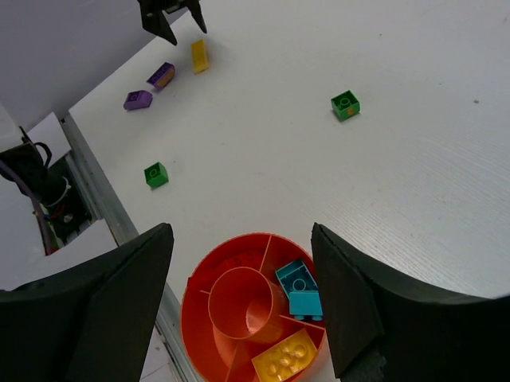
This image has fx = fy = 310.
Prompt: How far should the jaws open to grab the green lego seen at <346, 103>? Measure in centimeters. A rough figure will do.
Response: 4

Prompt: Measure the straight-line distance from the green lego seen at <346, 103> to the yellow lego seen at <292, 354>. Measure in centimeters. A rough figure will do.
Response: 36

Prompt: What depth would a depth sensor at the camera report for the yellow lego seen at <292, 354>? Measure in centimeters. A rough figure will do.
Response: 30

